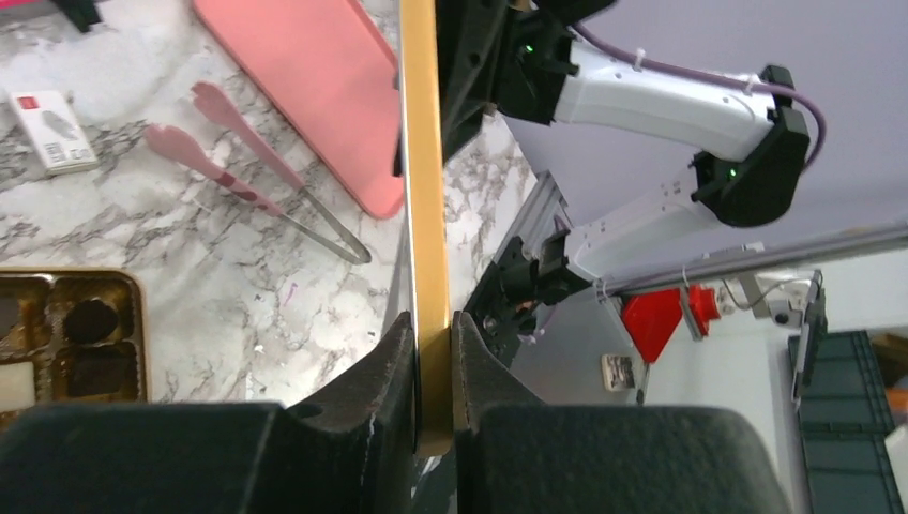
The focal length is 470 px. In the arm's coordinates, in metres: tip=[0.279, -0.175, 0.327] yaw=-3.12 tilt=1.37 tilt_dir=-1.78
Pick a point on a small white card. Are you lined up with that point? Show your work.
Small white card: pixel (47, 129)
Where the gripper would land if lowered vertically: (135, 397)
Gap right in the image ≈ -0.100 m
Gap up in the image ≈ 0.172 m
Image right, in the arm's axes = (cos(yaw), sin(yaw)) = (cos(-3.12), sin(-3.12)) = (-1.000, -0.022)
Image up, in the arm's axes = (-sin(yaw), cos(yaw)) = (0.022, -1.000)
Move = gap right × image right + gap up × image up = -0.100 × (-1.000, -0.022) + 0.172 × (0.022, -1.000) = (0.104, -0.170) m
Goal = tip + move = (0.279, -0.175) + (0.104, -0.170) = (0.383, -0.345) m
Distance to move = √(0.104² + (-0.170)²) = 0.199 m
Lined up (within 0.02 m)? 0.199 ≥ 0.02, so no
